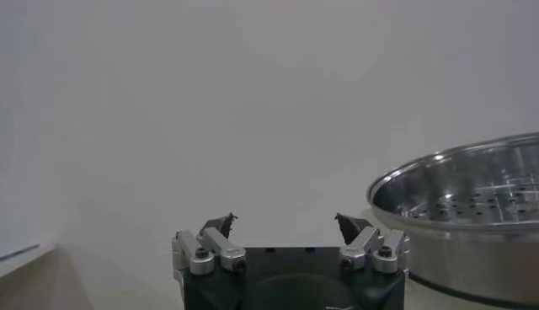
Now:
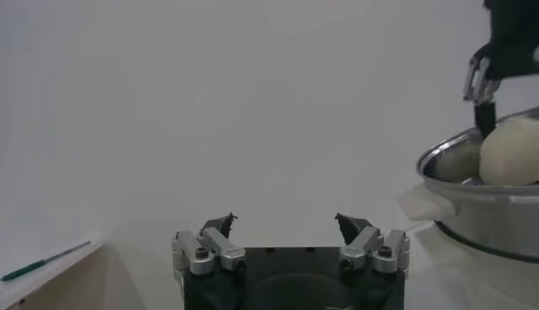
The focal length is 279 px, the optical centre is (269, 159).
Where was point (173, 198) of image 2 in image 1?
[133, 203]
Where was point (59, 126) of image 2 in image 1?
[13, 120]
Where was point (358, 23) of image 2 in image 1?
[331, 42]
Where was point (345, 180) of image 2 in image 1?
[310, 196]
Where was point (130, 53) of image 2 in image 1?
[97, 51]
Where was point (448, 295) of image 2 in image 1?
out of view
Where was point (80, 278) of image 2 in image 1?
[24, 283]
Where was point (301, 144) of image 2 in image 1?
[268, 157]
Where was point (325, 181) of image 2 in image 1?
[290, 196]
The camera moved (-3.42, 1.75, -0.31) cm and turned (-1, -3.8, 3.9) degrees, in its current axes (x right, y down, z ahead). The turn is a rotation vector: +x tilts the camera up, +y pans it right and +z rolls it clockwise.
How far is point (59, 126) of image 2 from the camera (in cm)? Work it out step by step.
Same point in image 1: (13, 120)
Lens distortion: small
Without the rotation = (13, 120) rotated by (1, 3.8, -3.9) degrees = (43, 133)
Disparity in x = 43 - 59 = -16 px
Pixels from centre = 43 - 269 = -226 px
Depth = (focal length · move right - pixels from centre · move ahead) / disparity = (279 · (-3.42) - (-226) · (-0.31)) / (-16) = (-954.18 - 70.06) / (-16) = -1024.24 / (-16) = 64.0 cm
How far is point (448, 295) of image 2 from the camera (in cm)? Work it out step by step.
Same point in image 1: out of view, so can't triangulate
Estimated depth ≈ 43.3 cm
